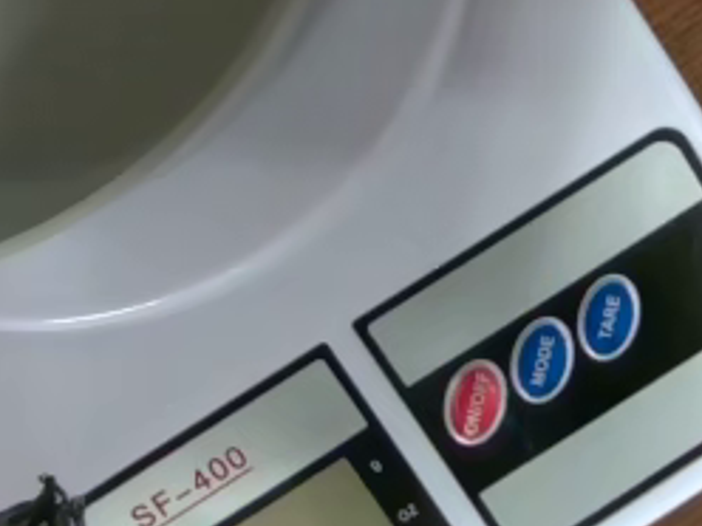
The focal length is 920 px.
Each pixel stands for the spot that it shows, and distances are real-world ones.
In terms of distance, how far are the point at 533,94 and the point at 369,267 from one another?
0.043 metres

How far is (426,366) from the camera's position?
0.548 ft

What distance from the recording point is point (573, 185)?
0.529ft

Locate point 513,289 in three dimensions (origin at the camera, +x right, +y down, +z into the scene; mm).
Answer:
(30, 5, 164)

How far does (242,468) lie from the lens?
0.172 meters

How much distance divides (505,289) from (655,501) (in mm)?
49

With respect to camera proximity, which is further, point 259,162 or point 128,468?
point 128,468

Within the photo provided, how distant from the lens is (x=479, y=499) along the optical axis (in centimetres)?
16.9

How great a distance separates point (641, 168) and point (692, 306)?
2.7 cm

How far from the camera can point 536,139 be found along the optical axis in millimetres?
162

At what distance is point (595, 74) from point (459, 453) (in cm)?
7.3

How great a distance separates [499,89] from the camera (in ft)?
0.532

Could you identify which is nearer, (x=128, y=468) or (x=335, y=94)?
(x=335, y=94)

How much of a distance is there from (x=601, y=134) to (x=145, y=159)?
0.283ft

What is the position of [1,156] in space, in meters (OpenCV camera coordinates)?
(-0.052, -0.016, 0.152)

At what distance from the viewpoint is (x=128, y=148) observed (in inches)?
5.67

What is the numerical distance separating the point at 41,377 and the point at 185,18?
69mm

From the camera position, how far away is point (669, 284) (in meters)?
0.161

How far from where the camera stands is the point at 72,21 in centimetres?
15.5

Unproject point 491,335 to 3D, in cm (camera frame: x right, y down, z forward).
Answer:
(2.6, 1.3, 16.5)
